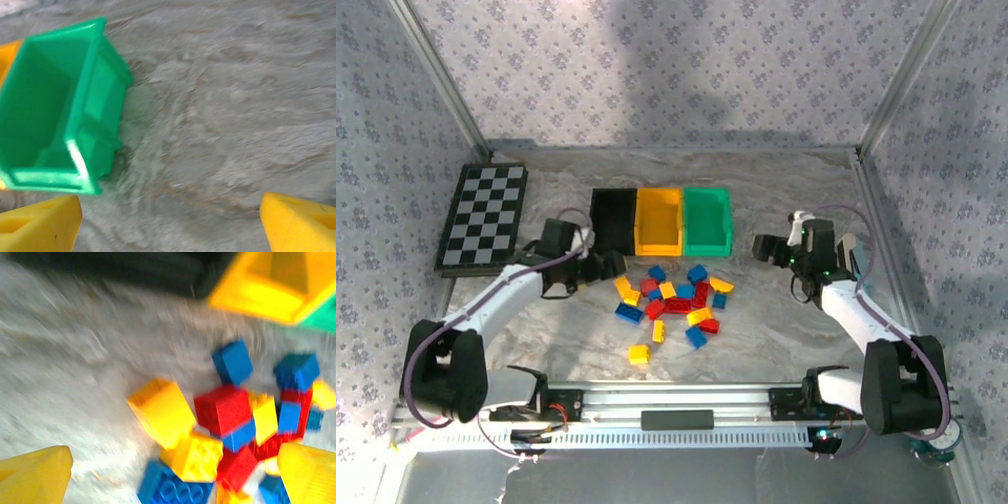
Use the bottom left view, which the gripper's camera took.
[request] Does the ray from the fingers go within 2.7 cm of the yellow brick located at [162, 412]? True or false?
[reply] true
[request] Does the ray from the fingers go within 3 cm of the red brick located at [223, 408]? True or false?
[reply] false
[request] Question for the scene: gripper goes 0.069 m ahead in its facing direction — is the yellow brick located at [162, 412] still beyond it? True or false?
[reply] false
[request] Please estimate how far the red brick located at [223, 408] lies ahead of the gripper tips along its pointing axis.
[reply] 3.0 in
